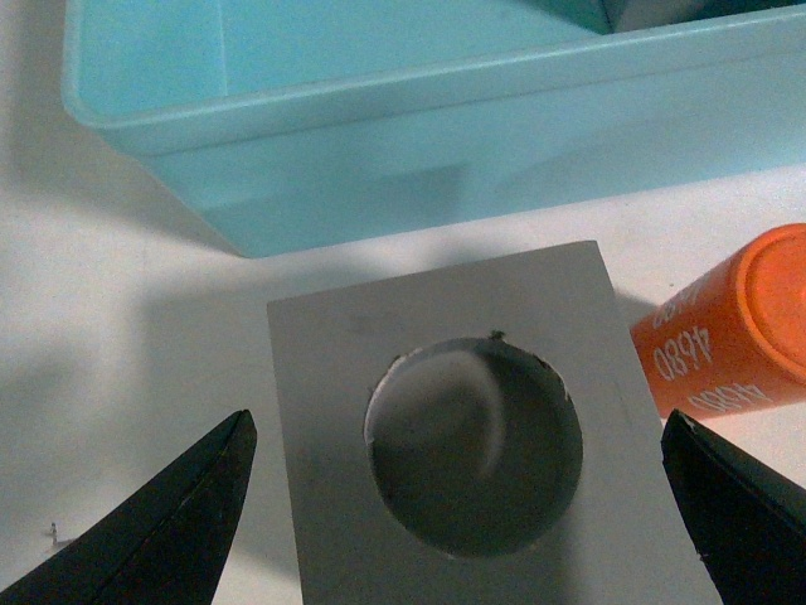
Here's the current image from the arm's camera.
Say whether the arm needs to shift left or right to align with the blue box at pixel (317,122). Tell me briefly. That's left.
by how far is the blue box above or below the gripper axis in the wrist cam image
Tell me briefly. Should be 4.6 cm up.
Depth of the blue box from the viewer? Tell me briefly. It's roughly 13.1 cm from the lens.
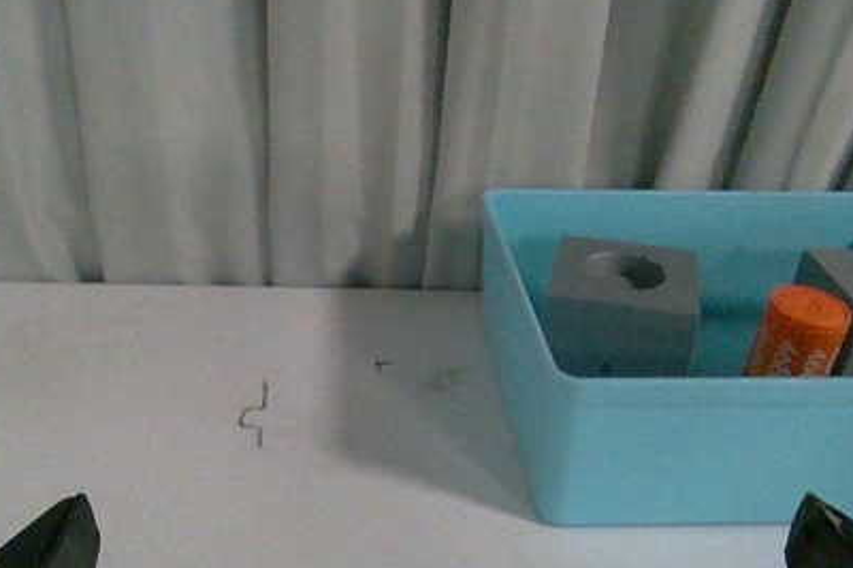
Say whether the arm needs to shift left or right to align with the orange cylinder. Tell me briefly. That's right.
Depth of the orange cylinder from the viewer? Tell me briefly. It's roughly 45.7 cm from the lens.
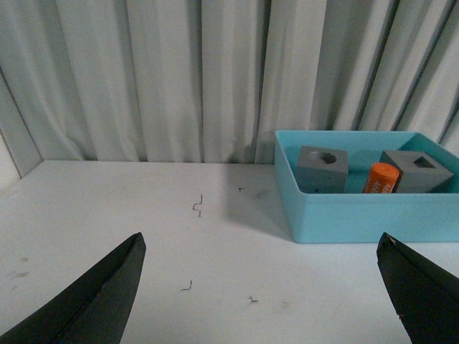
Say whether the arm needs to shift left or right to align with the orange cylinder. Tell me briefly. That's right.
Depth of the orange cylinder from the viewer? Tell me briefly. It's roughly 45.7 cm from the lens.
